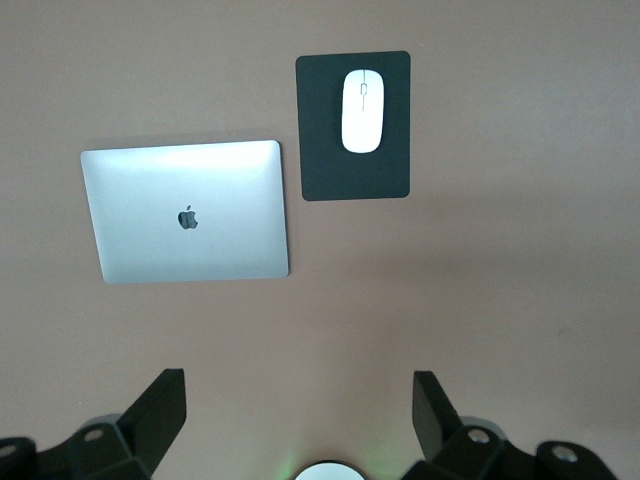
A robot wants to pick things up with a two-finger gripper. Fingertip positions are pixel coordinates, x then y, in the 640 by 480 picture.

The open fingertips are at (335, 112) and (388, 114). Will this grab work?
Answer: Yes

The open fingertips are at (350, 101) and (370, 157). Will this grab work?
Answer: No

